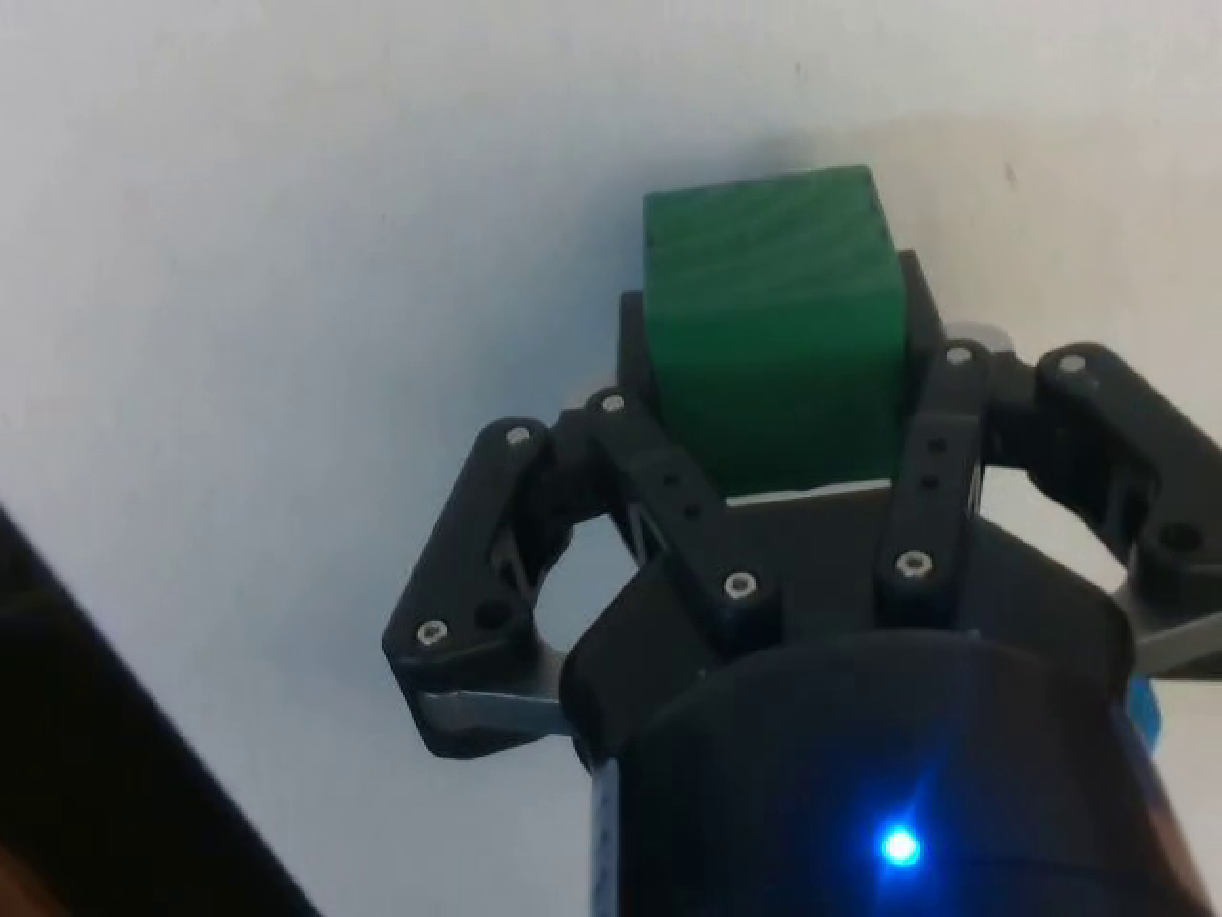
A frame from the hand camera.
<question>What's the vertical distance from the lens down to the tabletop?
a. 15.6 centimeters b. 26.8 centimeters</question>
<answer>b.</answer>
